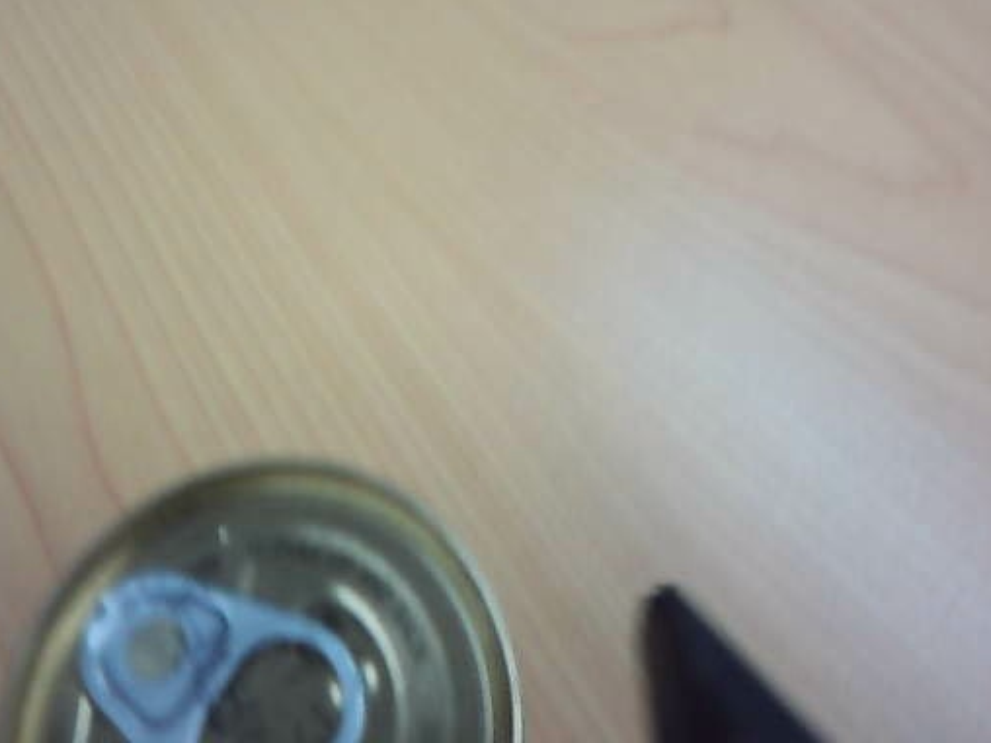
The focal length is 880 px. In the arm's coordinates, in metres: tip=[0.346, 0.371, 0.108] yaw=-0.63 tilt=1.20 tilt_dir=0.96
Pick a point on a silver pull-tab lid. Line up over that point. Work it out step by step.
Silver pull-tab lid: pixel (277, 628)
Where the gripper would land: (346, 703)
Offset right in the image ≈ -0.011 m
Offset up in the image ≈ 0.010 m
Image right, in the arm's axes = (cos(yaw), sin(yaw)) = (cos(-0.63), sin(-0.63)) = (0.808, -0.589)
Image up, in the arm's axes = (-sin(yaw), cos(yaw)) = (0.589, 0.808)
Move = offset right · image right + offset up · image up = -0.011 · (0.808, -0.589) + 0.010 · (0.589, 0.808) = (-0.003, 0.015) m
Target = tip + move = (0.346, 0.371) + (-0.003, 0.015) = (0.343, 0.386) m
Length of the move = √((-0.003)² + 0.015²) = 0.015 m
Already lined up (within 0.02 m)? 0.015 < 0.02, so yes
